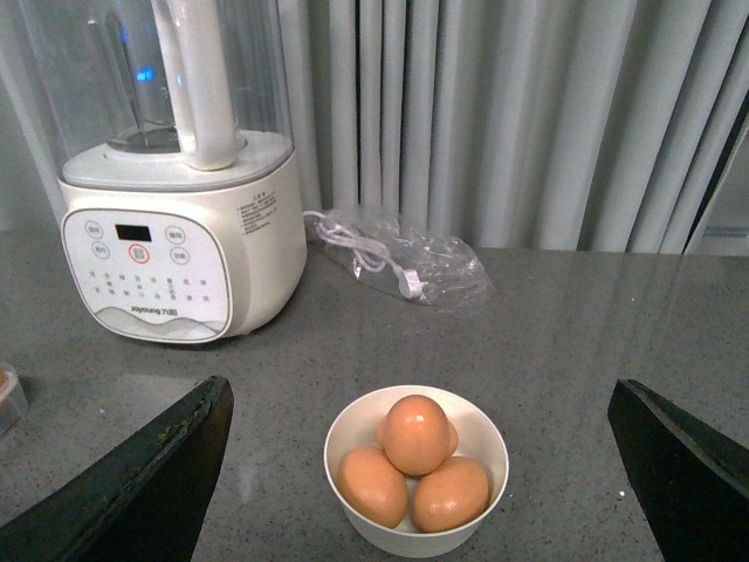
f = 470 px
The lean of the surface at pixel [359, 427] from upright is 31°.
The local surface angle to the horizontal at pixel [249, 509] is 0°.
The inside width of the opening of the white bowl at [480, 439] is 112 mm.
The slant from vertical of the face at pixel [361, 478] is 67°.
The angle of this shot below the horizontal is 30°.
